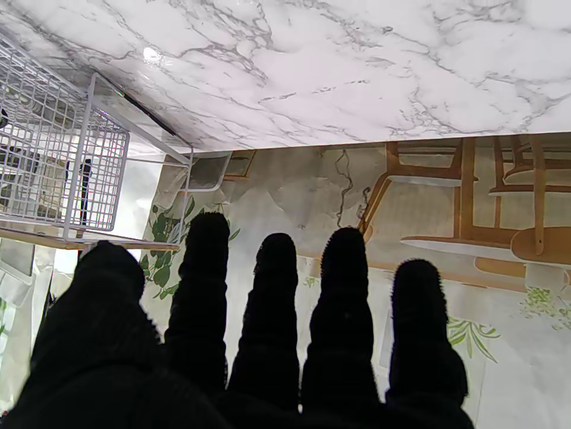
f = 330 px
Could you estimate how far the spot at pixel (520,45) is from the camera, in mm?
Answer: It's roughly 216 mm from the lens.
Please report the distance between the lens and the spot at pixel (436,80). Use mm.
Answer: It's about 268 mm away.
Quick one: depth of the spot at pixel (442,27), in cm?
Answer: Maybe 20.9 cm.
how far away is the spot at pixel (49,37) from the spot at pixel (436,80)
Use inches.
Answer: Looks like 12.9 in.
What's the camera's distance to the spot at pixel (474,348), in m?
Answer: 0.493 m from the camera.
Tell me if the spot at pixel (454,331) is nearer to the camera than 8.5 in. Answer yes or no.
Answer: No
